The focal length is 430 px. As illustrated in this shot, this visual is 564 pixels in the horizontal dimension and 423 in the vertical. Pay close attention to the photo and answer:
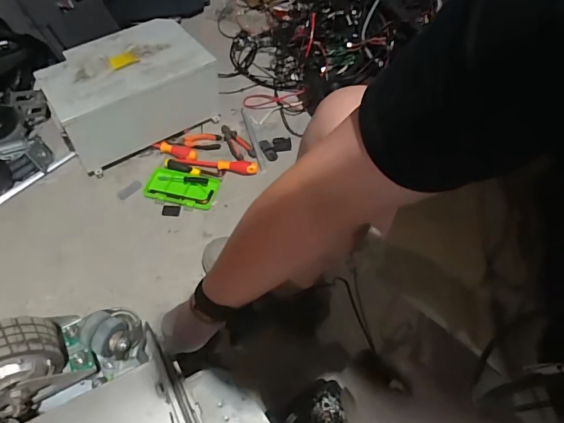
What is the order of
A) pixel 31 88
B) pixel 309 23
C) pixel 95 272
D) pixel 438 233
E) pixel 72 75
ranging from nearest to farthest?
pixel 438 233
pixel 95 272
pixel 72 75
pixel 31 88
pixel 309 23

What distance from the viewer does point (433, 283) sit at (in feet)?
1.74

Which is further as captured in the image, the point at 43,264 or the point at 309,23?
the point at 309,23

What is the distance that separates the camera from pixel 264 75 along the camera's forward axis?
4.588 feet

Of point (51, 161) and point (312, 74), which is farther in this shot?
point (312, 74)

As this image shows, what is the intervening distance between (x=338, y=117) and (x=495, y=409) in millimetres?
352

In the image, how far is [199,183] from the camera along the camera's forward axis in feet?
3.67

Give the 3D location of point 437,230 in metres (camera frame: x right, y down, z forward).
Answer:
(0.172, 0.021, 0.490)

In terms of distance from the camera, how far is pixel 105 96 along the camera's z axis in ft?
3.36

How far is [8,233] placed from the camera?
3.300 feet

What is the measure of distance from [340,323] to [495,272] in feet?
1.49

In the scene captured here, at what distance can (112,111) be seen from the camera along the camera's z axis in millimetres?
1036

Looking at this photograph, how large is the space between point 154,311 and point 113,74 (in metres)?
0.62

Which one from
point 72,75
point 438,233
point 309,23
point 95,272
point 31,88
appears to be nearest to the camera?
point 438,233

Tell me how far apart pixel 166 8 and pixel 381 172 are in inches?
59.40

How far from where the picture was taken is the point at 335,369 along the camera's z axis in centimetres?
85.7

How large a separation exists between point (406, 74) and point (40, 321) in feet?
1.78

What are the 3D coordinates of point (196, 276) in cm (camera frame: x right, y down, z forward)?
(-19.7, 14.9, 96.6)

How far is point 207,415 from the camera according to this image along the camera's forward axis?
24.08 inches

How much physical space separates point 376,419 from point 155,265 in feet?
2.50

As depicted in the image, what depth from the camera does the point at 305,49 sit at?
55.05 inches

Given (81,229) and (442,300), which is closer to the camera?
(442,300)

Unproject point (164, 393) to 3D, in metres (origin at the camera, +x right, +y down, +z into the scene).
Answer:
(-0.125, 0.193, 0.443)
